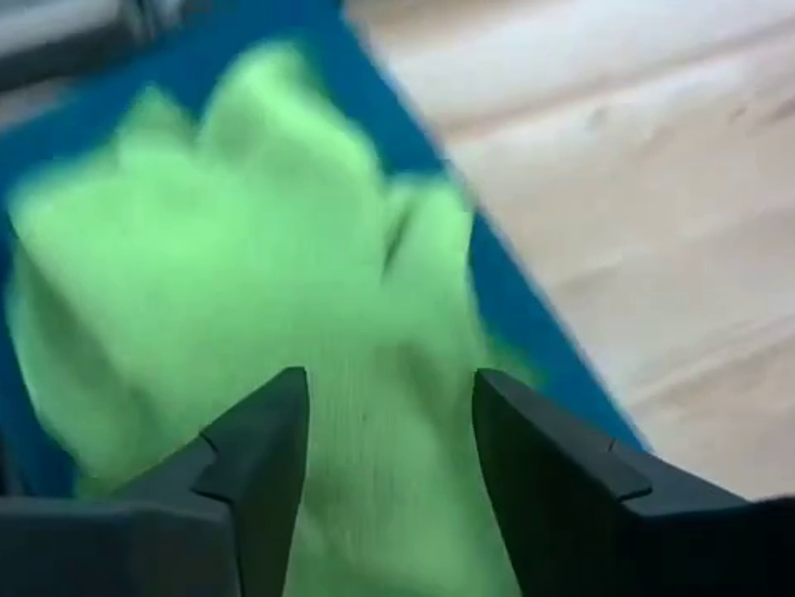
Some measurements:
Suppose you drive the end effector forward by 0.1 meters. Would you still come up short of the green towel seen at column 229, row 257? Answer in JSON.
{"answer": false}
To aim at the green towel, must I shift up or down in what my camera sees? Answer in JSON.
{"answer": "up"}
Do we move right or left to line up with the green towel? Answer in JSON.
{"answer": "left"}
